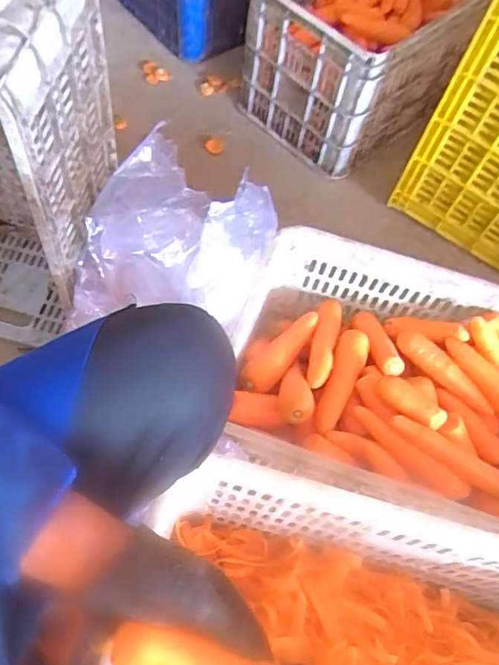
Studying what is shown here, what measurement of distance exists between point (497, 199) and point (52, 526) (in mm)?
1065

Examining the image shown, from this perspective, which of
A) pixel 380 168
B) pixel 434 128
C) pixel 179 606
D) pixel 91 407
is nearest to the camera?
pixel 179 606

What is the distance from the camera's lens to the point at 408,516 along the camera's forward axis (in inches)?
21.14

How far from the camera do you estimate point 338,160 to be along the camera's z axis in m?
1.270

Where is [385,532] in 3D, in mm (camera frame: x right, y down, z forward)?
(158, 236, 570)

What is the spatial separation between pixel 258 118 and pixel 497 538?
1.121 m

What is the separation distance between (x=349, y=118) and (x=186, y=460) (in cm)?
95.6

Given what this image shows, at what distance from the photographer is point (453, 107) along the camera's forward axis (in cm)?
107.1

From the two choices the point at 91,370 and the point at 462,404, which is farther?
the point at 462,404

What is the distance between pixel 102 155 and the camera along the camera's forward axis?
0.875 meters

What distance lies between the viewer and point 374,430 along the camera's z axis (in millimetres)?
724

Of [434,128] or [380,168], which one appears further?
[380,168]

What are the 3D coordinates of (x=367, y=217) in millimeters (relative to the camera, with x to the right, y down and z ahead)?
(257, -237, 1281)

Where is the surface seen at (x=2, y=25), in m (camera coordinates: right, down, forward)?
(-0.284, -0.333, 0.626)

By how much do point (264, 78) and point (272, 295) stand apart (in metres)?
0.619

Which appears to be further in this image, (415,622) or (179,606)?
(415,622)

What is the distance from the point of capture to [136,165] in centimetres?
76.4

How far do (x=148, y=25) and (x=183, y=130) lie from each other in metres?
0.337

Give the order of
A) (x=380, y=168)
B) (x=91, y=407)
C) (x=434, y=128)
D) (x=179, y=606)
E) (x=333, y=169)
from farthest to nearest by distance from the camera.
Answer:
(x=380, y=168), (x=333, y=169), (x=434, y=128), (x=91, y=407), (x=179, y=606)

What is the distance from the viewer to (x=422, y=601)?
695 millimetres

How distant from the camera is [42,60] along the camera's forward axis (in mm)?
650

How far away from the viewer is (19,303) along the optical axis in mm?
985

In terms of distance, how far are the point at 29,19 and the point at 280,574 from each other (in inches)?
29.69
